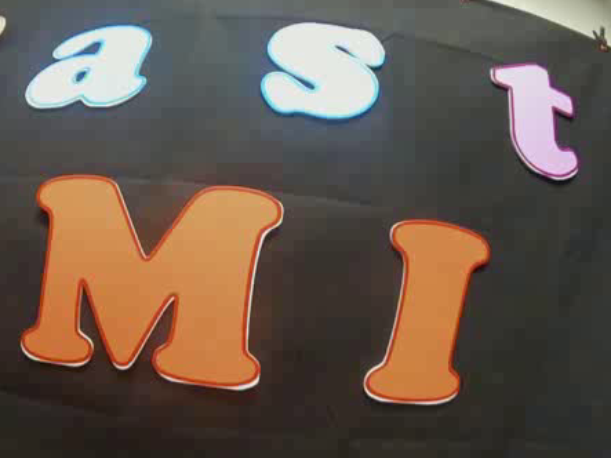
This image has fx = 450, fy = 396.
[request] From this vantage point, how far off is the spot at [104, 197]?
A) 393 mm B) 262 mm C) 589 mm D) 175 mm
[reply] C) 589 mm
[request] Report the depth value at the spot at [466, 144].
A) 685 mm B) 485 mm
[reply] A) 685 mm
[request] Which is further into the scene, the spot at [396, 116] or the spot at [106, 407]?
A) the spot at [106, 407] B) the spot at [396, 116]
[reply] B) the spot at [396, 116]
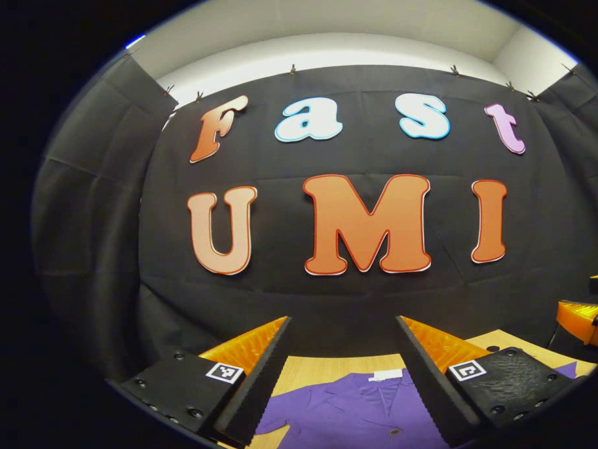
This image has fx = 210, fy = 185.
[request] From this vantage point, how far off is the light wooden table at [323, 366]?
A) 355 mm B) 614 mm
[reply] B) 614 mm
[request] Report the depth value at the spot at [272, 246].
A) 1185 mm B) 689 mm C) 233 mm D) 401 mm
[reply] B) 689 mm
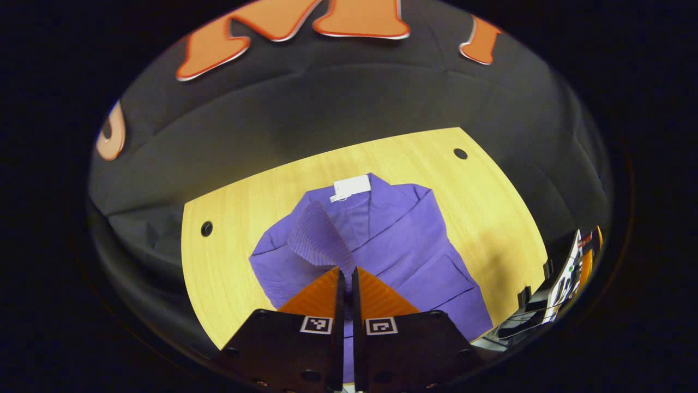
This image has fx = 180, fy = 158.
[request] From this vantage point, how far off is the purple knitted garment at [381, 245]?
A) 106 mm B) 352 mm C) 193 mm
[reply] B) 352 mm
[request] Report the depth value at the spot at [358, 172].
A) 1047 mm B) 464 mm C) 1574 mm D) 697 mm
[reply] B) 464 mm
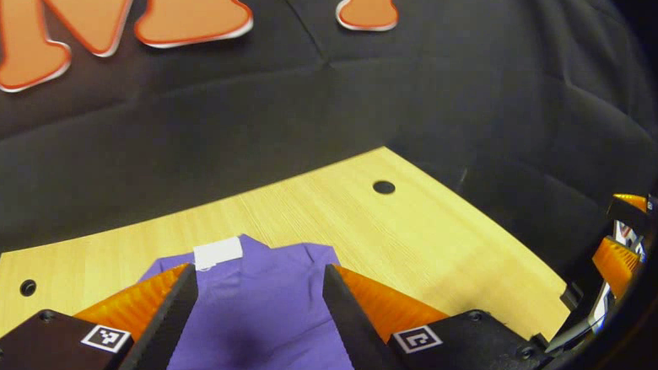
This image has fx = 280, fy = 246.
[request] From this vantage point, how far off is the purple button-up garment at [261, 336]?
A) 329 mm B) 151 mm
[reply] A) 329 mm
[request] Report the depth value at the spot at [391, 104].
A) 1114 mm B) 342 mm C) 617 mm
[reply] C) 617 mm
